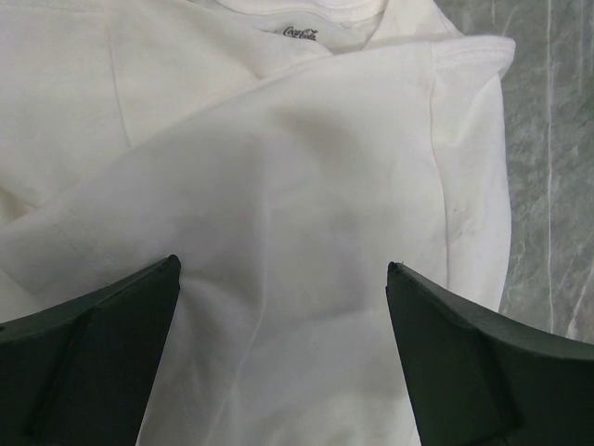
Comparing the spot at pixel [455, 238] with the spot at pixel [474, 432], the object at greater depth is the spot at pixel [455, 238].
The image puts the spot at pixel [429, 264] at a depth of twenty centimetres.
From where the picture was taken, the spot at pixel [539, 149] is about twenty-seven centimetres away.
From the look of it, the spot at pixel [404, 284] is thirteen centimetres from the camera.
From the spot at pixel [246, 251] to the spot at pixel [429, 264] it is eleven centimetres.
